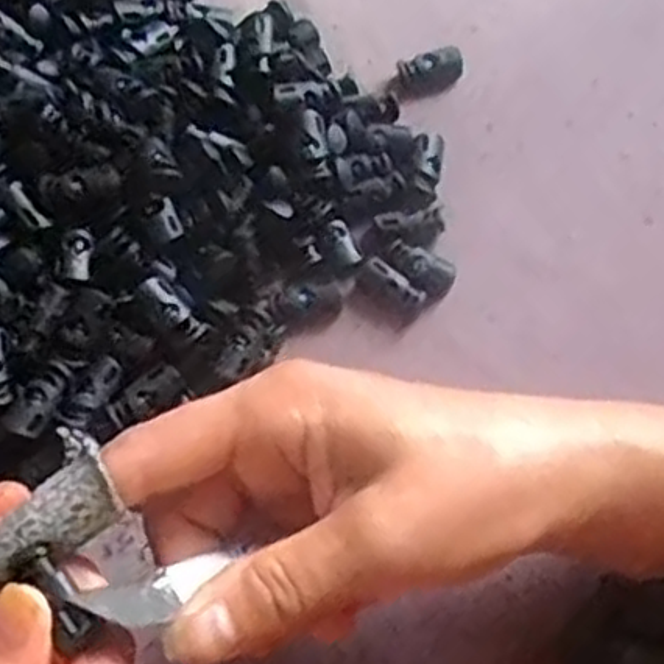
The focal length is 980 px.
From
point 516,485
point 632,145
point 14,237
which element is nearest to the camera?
point 516,485

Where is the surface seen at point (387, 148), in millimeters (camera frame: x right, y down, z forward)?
(22, -73, 386)

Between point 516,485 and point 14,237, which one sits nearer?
point 516,485

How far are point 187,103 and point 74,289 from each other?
0.269 feet

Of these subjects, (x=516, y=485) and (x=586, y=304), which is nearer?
(x=516, y=485)

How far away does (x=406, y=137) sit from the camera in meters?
0.39

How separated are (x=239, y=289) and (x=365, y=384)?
10.8cm

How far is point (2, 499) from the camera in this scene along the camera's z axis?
0.886 feet

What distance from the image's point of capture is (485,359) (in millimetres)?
367

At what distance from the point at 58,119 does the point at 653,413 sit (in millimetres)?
225

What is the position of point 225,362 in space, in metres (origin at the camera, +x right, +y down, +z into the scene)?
(-0.037, 0.010, 0.347)

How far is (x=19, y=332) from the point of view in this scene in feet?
1.12

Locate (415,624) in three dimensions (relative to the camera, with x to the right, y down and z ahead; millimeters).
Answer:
(28, 98, 330)

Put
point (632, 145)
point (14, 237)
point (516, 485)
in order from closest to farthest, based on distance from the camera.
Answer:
1. point (516, 485)
2. point (14, 237)
3. point (632, 145)

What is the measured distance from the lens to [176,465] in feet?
0.85

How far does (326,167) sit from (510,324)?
0.09m

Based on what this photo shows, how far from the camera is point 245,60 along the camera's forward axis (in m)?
0.37

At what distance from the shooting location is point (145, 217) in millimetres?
353

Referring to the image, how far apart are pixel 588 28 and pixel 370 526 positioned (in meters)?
0.27

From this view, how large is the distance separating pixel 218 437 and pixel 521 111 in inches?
8.49

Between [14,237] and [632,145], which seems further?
[632,145]

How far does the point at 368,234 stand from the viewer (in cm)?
37.5

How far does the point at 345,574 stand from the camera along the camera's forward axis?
24.5cm
